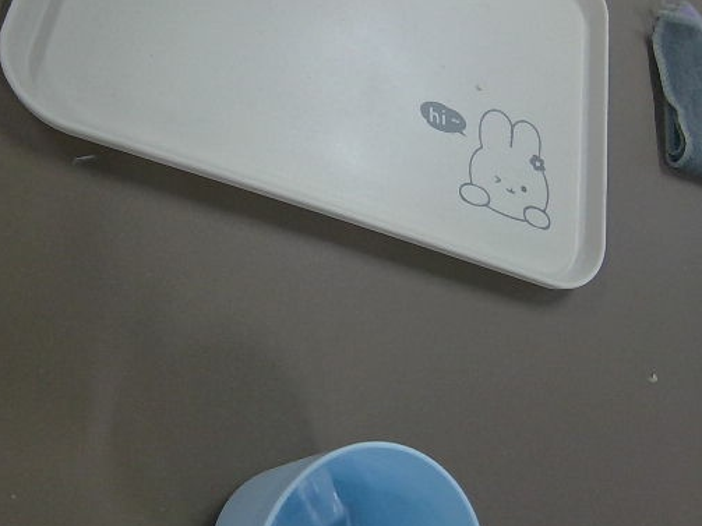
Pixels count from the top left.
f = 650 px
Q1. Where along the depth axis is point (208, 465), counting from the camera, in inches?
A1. 10.0 inches.

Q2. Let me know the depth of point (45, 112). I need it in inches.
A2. 9.9 inches.

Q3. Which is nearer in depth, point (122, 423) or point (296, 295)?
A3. Point (122, 423).

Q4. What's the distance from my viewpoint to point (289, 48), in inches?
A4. 12.5 inches.

